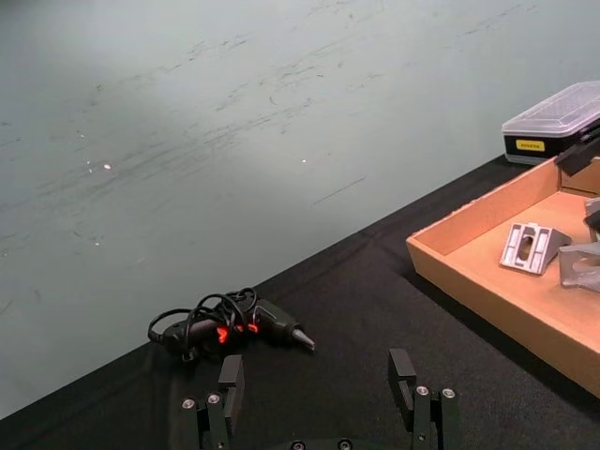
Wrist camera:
[request] How far into the scene is the spot at pixel (442, 261), counting from the camera?
[reply] 12.0in or so.
[request] Find the depth of the spot at pixel (87, 26).
[reply] 21.8in or so.
[request] closer one? the spot at pixel (379, 315) / the spot at pixel (391, 22)
[reply] It looks like the spot at pixel (379, 315) is nearer.
[request] Need depth of the spot at pixel (406, 64) from the camera.
[reply] That's 28.5in.
[request] What depth does the camera see the spot at pixel (484, 22) at?
[reply] Roughly 29.3in from the viewpoint.
[request] The spot at pixel (379, 315) is how far from the spot at pixel (489, 19)?
[reply] Around 28.3in.
